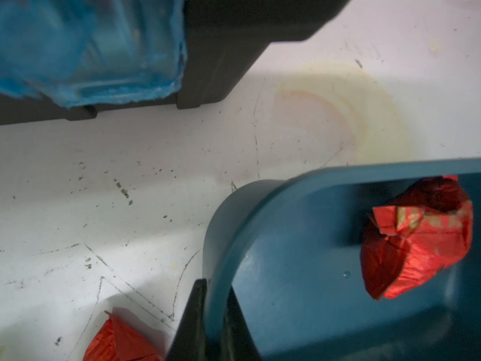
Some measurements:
Measured left/right from the fingertips, the shallow teal-blue plastic bin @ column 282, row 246 sits 5.3 cm right.
The left/right displacement of the small red foil packet @ column 418, row 231 relative to the tool tip is 11.7 cm right.
In the gripper's forward direction, the gap from the tips to the small red foil packet @ column 418, row 231 measures 2.6 cm.
On the wrist cam picture, the small red foil packet @ column 418, row 231 is away from where the fingers aim, vertically, by 1.1 cm up.
Only counting the approach direction, the shallow teal-blue plastic bin is forward of the fingertip plane by 5.1 cm.
